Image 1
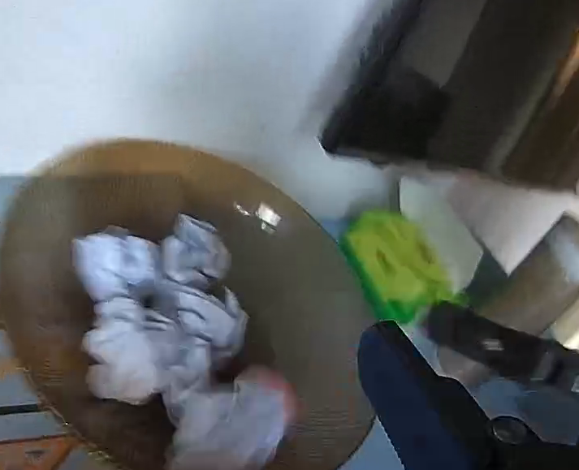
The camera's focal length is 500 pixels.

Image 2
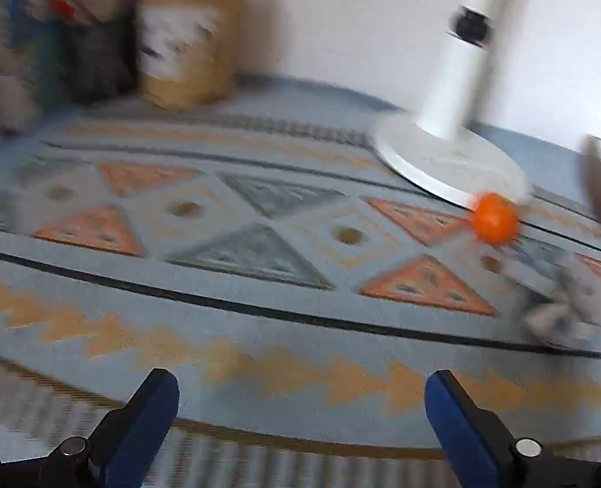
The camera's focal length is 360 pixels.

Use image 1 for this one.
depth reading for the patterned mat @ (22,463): 21.7cm
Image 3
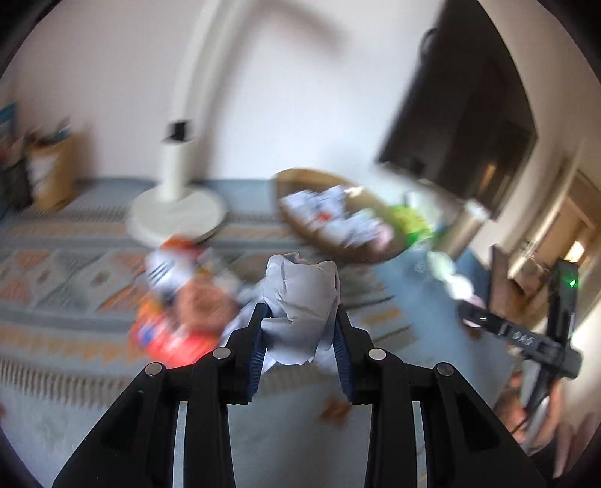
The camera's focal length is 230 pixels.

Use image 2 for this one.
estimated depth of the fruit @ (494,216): 21.0cm
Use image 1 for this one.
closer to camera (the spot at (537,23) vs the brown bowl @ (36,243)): the brown bowl @ (36,243)
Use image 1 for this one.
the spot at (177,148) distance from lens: 37.5cm
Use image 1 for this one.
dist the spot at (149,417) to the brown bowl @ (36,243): 13.0cm
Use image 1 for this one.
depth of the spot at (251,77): 37.4cm
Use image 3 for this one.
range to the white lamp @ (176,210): 30.2cm
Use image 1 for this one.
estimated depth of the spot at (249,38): 34.6cm
